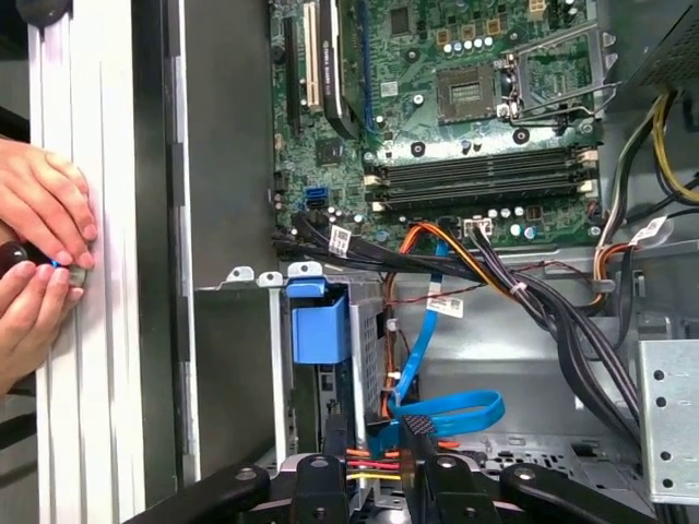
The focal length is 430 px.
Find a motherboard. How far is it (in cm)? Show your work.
Position in the image: (442, 111)
Edges: (274, 124), (599, 124)
Size in the image = 599 - 274 = 325 px
Physical size ≈ 24.8 cm
Depth = focal length × physical size / size in the image = 430 × 24.8 / 325 = 32.8 cm
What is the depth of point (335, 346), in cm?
20.2
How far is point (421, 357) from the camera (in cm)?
28.3
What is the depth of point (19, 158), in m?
0.426
